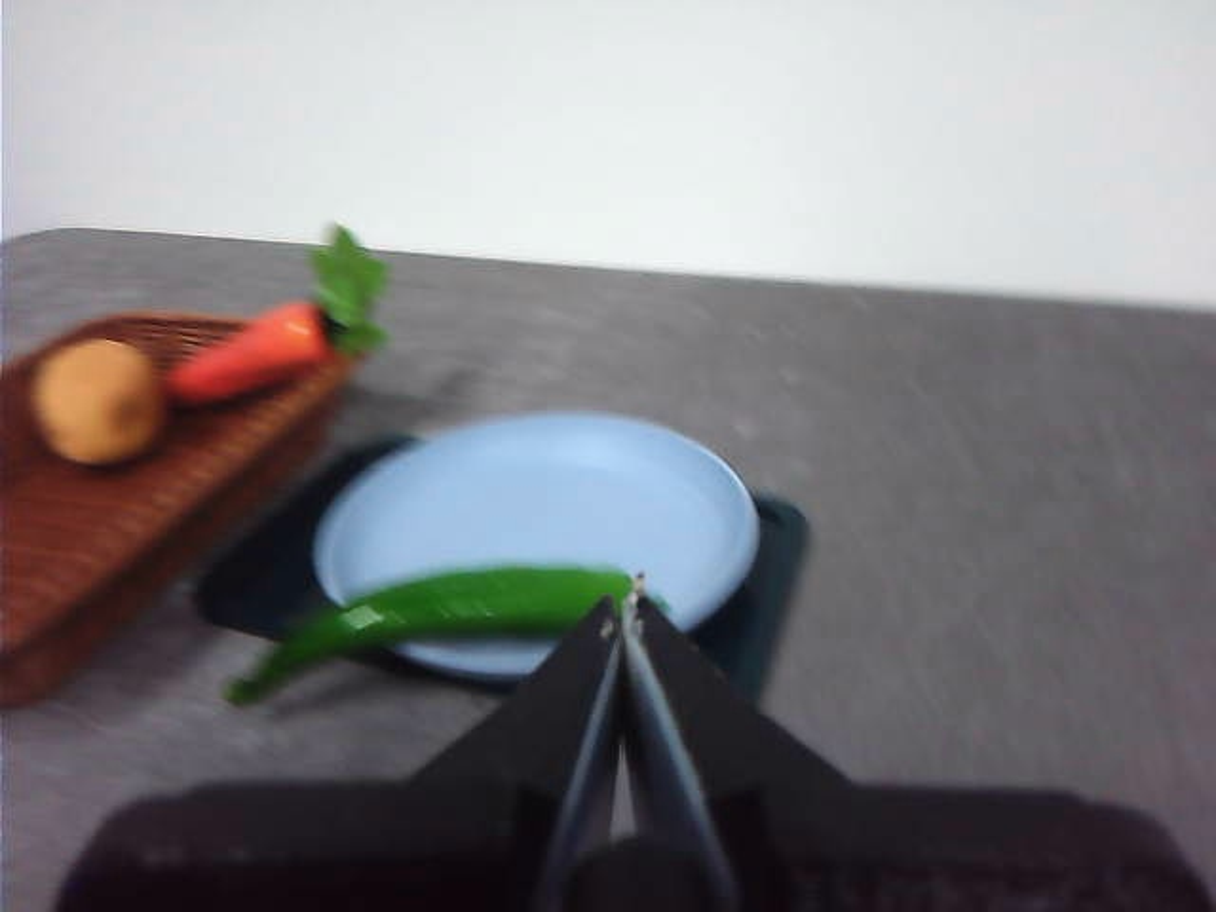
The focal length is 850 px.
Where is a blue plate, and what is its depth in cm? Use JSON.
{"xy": [584, 489], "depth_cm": 46.1}
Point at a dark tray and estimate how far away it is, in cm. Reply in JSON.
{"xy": [259, 589], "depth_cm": 40.6}
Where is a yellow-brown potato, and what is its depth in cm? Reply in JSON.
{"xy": [99, 394], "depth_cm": 44.9}
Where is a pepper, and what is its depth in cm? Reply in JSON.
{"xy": [504, 599], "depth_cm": 33.4}
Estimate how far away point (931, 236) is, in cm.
69.0
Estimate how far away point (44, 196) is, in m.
0.905
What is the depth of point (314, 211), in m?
0.835
